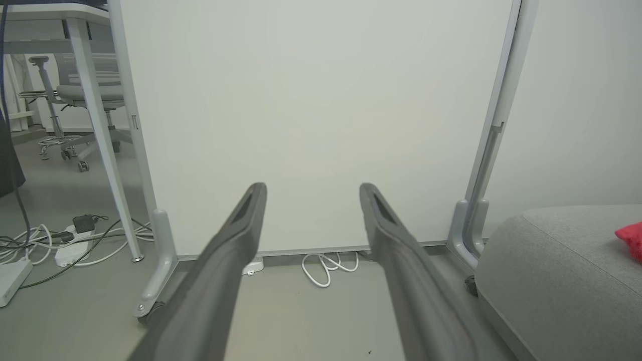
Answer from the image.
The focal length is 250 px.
Query: Please tell me whether the surface at x=430, y=247 or the surface at x=295, y=50 is farther from the camera.
A: the surface at x=430, y=247
B: the surface at x=295, y=50
Result: A: the surface at x=430, y=247
Query: Say which is nearer to the lens: the surface at x=141, y=326 or the surface at x=480, y=156.
A: the surface at x=480, y=156
B: the surface at x=141, y=326
Result: B: the surface at x=141, y=326
Query: How far away does the surface at x=109, y=214 sit from the point where this was shot?
A: 2458 millimetres
B: 1684 millimetres
C: 790 millimetres
D: 1153 millimetres
Result: D: 1153 millimetres
Query: Measure how far the surface at x=307, y=62 and the surface at x=109, y=214 are from each other.
A: 557 millimetres
B: 1819 millimetres
C: 827 millimetres
D: 1226 millimetres
Result: D: 1226 millimetres
Query: Work out how far the surface at x=430, y=247 is from the surface at x=141, y=326.
A: 162 millimetres
B: 533 millimetres
C: 294 millimetres
D: 966 millimetres
Result: D: 966 millimetres
Query: Could you estimate how far the surface at x=307, y=62 is from the camera?
A: 2846 millimetres
B: 1317 millimetres
C: 609 millimetres
Result: C: 609 millimetres
Query: Camera distance of the surface at x=306, y=80?
A: 625 millimetres
B: 404 millimetres
C: 169 millimetres
D: 261 millimetres
Result: A: 625 millimetres
